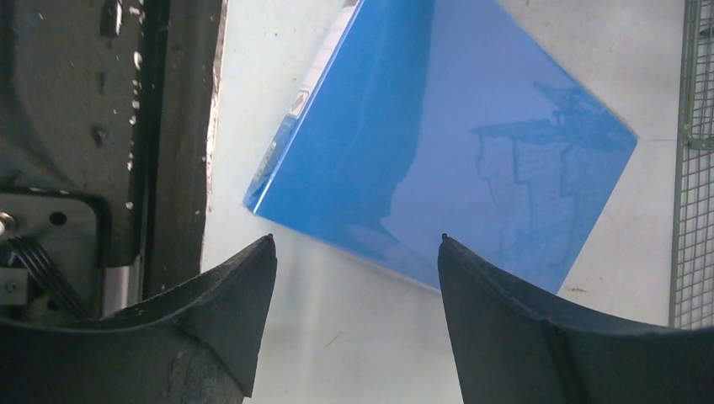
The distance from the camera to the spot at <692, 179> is 0.291 metres.
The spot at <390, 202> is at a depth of 0.204 metres.
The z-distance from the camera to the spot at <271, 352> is 0.213 metres.
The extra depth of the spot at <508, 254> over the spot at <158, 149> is 0.069 metres.
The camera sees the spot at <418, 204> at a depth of 0.214 metres.
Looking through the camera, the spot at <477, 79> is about 0.211 metres away.
